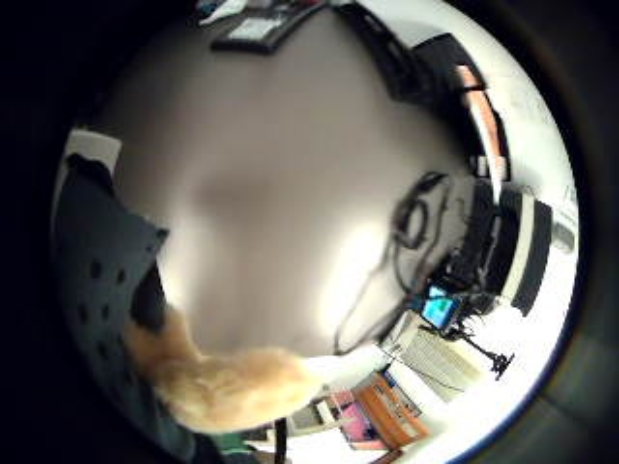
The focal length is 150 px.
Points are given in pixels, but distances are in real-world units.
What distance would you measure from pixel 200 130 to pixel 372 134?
0.706 ft

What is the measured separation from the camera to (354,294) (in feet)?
0.73

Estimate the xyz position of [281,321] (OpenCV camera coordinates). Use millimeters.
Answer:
(-48, 145, 187)

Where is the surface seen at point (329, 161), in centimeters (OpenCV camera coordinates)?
(1.8, -7.5, 16.6)

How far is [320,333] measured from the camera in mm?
219

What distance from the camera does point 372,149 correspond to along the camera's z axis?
183mm

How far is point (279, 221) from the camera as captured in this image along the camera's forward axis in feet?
0.52

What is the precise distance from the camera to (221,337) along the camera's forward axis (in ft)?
0.52

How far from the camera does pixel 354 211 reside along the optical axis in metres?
0.19

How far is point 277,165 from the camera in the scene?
0.482 feet

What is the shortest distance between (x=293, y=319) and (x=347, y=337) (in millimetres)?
146

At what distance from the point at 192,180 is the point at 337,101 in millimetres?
196

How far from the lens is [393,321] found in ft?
0.94

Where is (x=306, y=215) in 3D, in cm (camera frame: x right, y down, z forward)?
(-0.9, -0.9, 16.9)

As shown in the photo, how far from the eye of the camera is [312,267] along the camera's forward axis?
18.5 cm

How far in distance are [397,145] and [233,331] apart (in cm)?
38.0

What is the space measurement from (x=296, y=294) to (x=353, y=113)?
0.848 feet

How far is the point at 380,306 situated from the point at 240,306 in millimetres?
259

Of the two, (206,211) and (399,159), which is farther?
(399,159)

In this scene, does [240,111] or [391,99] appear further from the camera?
[391,99]

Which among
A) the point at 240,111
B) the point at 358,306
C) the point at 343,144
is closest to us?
the point at 240,111

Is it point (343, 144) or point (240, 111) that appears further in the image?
point (343, 144)

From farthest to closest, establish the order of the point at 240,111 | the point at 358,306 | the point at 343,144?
the point at 358,306 > the point at 343,144 > the point at 240,111
